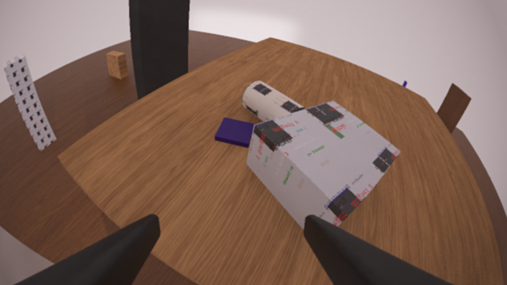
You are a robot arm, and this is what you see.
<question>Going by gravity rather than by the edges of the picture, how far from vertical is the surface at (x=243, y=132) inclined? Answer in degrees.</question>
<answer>90 degrees.</answer>
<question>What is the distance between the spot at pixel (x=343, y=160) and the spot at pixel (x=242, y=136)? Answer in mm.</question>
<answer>175 mm.</answer>
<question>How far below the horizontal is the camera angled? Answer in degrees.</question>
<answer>41 degrees.</answer>
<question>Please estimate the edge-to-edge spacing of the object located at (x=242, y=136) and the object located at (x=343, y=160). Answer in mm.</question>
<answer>28 mm.</answer>
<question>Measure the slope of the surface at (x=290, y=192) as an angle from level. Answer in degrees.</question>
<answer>90 degrees.</answer>
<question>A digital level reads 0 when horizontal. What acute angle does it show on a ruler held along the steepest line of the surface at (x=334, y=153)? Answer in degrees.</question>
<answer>0 degrees.</answer>
